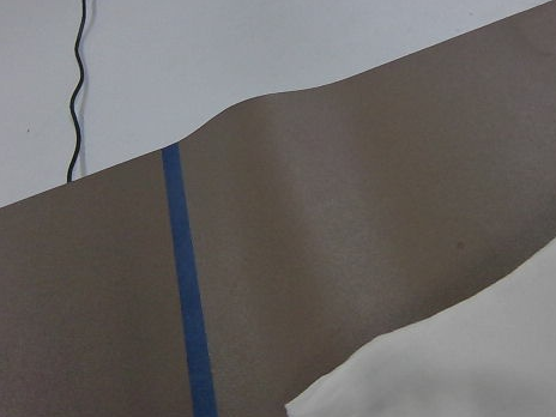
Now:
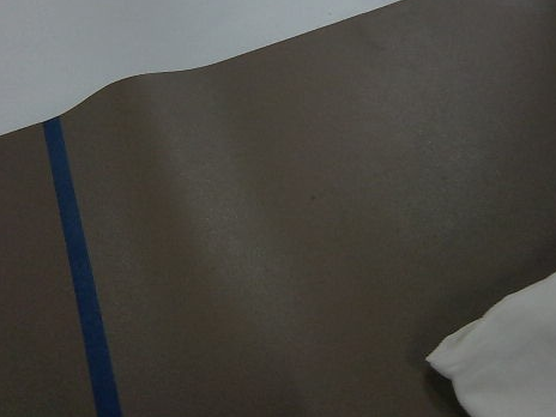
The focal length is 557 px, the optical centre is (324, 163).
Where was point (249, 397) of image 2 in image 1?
out of view
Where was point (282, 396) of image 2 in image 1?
out of view
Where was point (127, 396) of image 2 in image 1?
out of view
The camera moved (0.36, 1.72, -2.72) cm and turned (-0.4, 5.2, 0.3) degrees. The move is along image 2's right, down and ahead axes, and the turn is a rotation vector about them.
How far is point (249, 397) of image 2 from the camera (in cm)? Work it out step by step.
Same point in image 1: out of view, so can't triangulate
Depth by eye ≈ 24.1 cm
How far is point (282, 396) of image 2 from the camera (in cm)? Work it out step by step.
Same point in image 1: out of view, so can't triangulate
Depth by eye ≈ 24.1 cm
